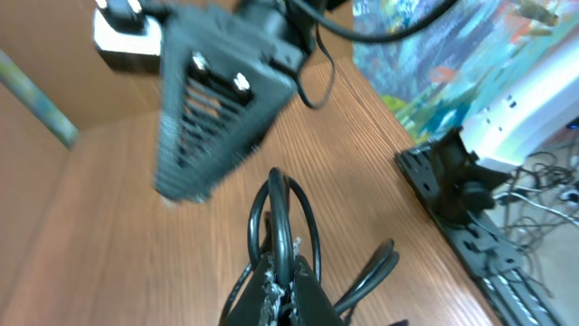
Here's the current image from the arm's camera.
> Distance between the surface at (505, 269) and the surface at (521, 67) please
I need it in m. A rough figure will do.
0.97
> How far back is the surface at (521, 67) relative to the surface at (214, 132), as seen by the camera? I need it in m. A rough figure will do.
0.89
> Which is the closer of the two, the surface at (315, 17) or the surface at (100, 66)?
surface at (315, 17)
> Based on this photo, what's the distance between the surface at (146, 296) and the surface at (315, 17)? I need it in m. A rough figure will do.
0.49
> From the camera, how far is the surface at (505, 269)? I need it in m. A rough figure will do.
0.39
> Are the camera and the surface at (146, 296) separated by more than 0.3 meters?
yep
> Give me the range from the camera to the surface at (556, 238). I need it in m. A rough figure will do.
1.25
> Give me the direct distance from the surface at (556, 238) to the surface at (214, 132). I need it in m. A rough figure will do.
1.65
